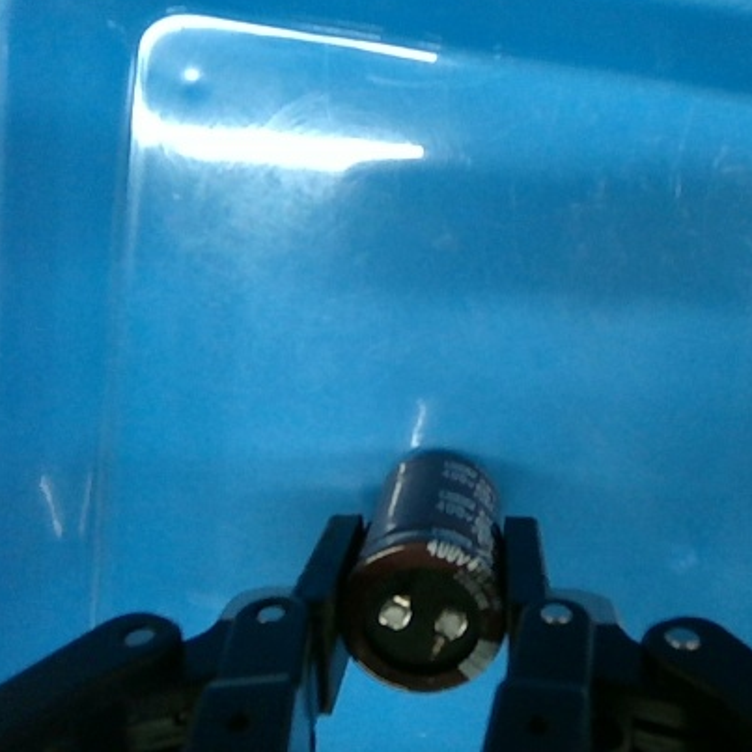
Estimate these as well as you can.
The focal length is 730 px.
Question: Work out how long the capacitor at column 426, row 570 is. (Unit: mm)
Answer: 50 millimetres

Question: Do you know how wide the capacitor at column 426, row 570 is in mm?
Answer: 27 millimetres

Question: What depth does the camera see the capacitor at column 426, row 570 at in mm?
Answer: 127 millimetres

